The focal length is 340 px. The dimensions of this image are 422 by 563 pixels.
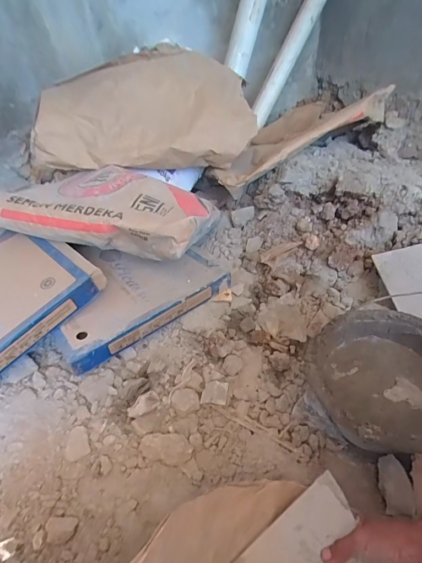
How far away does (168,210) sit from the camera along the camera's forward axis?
77.6cm

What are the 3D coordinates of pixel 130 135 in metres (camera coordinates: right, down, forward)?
(-0.235, -0.426, 1.011)

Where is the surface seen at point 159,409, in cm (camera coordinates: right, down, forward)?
(-10.0, 24.9, 66.1)

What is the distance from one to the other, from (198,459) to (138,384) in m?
0.181

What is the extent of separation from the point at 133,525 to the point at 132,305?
42.0cm

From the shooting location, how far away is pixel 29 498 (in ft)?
1.884

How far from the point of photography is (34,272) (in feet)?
2.552

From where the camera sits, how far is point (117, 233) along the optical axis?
2.420 ft

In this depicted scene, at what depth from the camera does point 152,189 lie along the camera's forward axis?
2.715 ft

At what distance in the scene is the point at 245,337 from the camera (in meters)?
0.775

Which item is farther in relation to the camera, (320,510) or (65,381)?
(65,381)

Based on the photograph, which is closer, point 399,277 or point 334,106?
point 399,277

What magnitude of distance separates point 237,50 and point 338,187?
2.882ft

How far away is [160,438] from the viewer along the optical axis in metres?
0.604

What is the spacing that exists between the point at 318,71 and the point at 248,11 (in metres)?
0.546

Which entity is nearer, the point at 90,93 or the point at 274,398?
the point at 274,398

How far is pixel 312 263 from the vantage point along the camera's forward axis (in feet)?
2.972

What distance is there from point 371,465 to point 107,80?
1.168 metres

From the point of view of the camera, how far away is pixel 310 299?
0.844m

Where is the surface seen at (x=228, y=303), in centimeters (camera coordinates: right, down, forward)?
(4.3, 5.4, 85.0)

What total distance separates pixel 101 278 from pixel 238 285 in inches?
13.49

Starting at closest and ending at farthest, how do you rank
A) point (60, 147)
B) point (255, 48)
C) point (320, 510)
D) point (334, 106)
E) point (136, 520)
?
point (320, 510) < point (136, 520) < point (60, 147) < point (255, 48) < point (334, 106)

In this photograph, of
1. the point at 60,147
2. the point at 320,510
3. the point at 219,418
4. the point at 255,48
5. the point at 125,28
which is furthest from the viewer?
the point at 255,48
